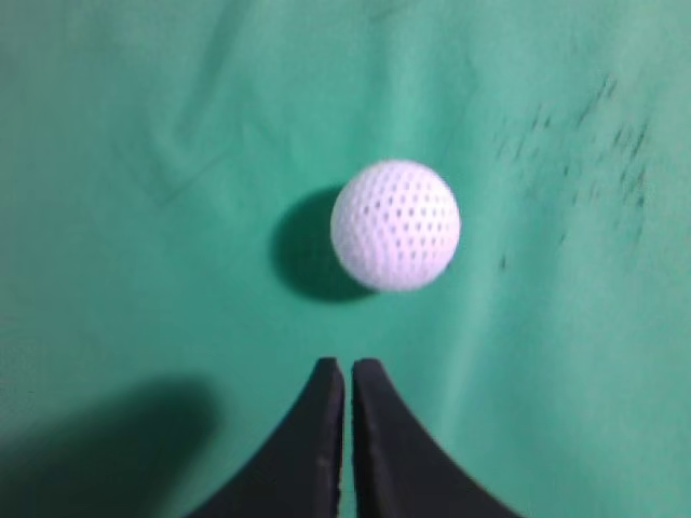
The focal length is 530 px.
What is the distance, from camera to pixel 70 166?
0.196 meters

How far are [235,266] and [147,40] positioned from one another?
3.53 inches

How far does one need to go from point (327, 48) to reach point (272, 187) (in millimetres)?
55

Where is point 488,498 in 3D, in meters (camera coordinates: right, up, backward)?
(0.018, -0.033, -0.068)

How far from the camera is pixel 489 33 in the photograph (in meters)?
0.193

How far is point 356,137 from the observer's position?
0.633 feet

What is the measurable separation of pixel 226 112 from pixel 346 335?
0.092 metres

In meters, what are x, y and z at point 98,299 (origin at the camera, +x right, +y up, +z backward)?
(-0.091, -0.022, -0.194)

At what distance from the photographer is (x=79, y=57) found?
19.8 cm

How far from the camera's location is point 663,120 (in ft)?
0.622

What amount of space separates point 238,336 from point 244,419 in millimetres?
30

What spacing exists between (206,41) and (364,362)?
0.462 feet

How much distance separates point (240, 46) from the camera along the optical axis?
195 millimetres

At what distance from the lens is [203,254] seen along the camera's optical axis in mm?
193

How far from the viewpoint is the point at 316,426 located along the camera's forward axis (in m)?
0.085

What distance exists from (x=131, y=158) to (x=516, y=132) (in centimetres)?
14.1

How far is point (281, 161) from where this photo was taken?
19.4 centimetres

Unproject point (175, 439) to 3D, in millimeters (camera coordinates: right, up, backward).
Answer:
(-62, -72, -191)
